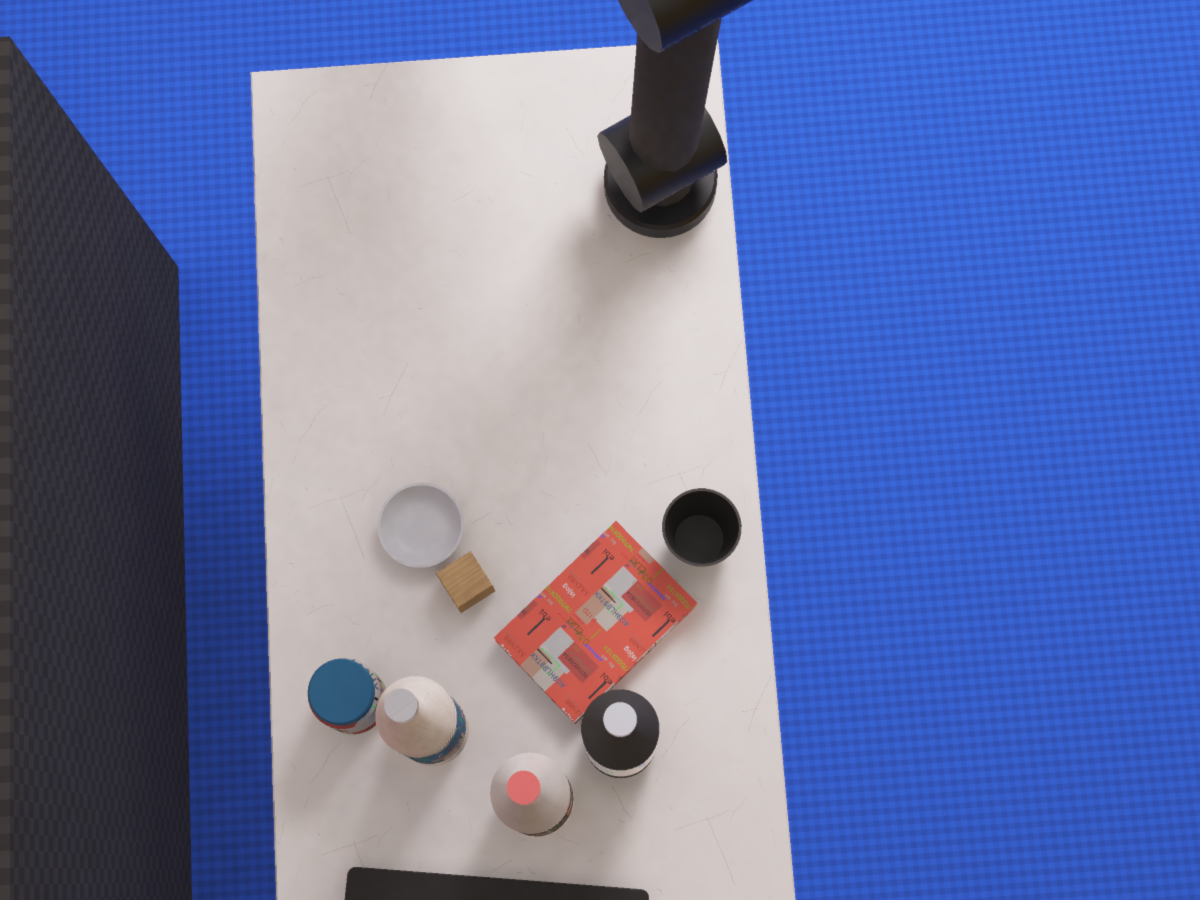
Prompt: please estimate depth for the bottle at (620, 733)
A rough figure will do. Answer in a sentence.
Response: The depth is 1.7m.

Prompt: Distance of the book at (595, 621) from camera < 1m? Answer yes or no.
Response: No.

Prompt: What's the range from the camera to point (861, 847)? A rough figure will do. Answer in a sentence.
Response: That's 2.7m.

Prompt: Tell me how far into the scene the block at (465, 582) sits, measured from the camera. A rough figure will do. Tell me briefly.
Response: Estimated at 2.0m.

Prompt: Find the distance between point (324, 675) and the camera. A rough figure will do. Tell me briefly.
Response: Roughly 1.9m.

